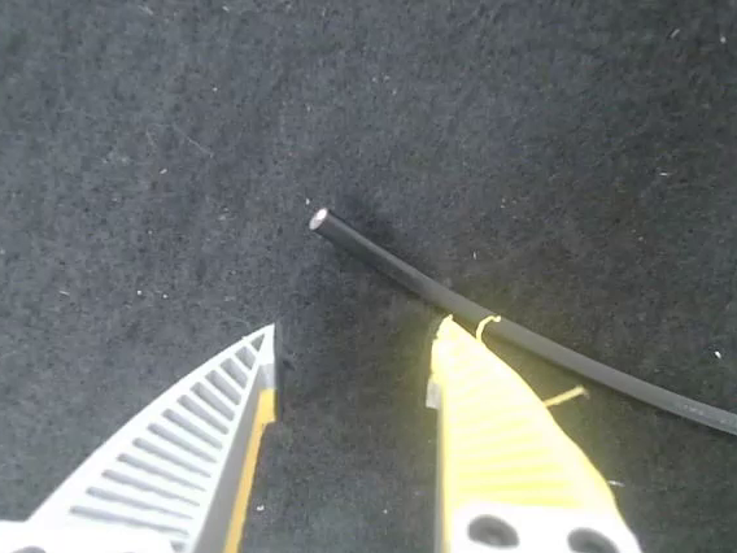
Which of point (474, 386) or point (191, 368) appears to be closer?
point (474, 386)

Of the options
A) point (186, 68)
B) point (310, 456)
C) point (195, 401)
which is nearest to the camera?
point (195, 401)

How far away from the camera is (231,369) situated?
0.359 ft

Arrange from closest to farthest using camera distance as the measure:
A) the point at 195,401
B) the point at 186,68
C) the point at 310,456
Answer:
the point at 195,401
the point at 186,68
the point at 310,456

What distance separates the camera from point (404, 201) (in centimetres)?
13.3

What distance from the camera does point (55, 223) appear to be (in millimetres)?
127

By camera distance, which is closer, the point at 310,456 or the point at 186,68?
the point at 186,68

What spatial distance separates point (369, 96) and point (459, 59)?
0.021 metres

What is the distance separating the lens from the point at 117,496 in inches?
3.15

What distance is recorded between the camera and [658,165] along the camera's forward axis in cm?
13.7

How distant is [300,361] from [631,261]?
0.264 feet

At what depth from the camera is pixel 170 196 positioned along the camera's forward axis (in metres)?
0.128

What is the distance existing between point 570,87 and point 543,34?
1.3 cm

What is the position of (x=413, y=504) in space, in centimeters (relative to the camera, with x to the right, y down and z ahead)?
(1.1, 5.6, 14.8)

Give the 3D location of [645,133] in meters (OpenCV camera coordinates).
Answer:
(0.062, -0.032, 0.135)

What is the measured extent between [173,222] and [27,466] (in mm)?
68

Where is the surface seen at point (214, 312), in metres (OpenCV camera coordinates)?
(-0.035, 0.008, 0.134)

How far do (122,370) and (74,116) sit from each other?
2.26 inches

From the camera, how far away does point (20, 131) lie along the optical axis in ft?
0.402

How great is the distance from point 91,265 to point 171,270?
0.018 metres

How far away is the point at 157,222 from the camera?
129 mm

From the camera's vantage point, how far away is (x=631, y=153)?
5.35 inches
